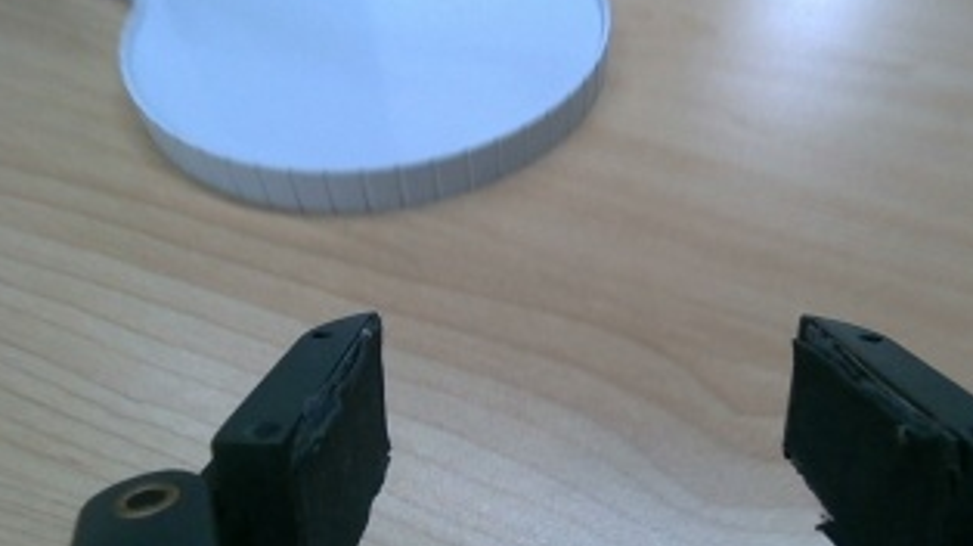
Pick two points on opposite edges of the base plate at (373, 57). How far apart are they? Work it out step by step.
Physical span ≈ 15.6 cm
Edge pixels: (122, 82), (602, 82)
Span in the image = 602 − 122 = 480 px
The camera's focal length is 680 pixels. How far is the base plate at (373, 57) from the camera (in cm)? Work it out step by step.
Depth = focal length × physical span / span in the image = 680 × 15.6 / 480 = 22.1 cm
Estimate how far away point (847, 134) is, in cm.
22.2
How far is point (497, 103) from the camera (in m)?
0.210
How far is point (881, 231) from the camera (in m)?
0.197
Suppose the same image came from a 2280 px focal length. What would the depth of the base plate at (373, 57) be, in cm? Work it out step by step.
Depth = focal length × physical span / span in the image = 2280 × 15.6 / 480 = 74.1 cm
